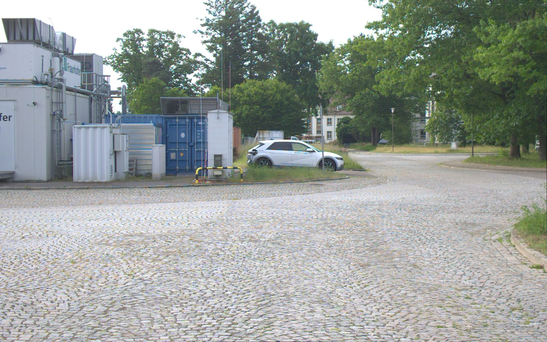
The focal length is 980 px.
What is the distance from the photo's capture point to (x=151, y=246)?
14512 mm

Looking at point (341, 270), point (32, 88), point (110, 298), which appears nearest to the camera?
point (110, 298)

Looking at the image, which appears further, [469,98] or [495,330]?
[469,98]

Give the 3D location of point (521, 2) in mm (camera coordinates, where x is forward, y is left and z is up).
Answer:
(52715, -13478, 8877)

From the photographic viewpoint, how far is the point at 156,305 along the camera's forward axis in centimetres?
949

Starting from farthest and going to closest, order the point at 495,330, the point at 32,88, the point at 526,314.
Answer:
the point at 32,88
the point at 526,314
the point at 495,330

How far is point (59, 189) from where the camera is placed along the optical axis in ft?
107

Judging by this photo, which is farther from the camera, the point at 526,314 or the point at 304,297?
the point at 304,297

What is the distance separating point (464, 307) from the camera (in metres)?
9.64

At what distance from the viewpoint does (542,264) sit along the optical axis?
13645 mm

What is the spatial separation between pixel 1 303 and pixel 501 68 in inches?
1759

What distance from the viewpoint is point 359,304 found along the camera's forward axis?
31.2 ft

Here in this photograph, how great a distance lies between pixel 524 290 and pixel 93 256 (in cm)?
560

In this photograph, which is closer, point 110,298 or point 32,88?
point 110,298

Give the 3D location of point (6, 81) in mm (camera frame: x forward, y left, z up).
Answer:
(35466, 9639, 3107)

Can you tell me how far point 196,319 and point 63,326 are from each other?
3.89 feet

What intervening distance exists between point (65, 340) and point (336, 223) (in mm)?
11619

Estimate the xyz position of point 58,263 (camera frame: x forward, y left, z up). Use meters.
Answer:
(12.25, 2.67, -1.20)

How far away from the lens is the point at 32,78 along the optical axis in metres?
35.5

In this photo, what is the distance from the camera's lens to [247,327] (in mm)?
8240

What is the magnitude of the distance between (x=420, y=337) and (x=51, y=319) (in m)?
3.25

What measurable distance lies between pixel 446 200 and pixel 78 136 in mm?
18361

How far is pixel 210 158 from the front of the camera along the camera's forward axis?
4138 cm
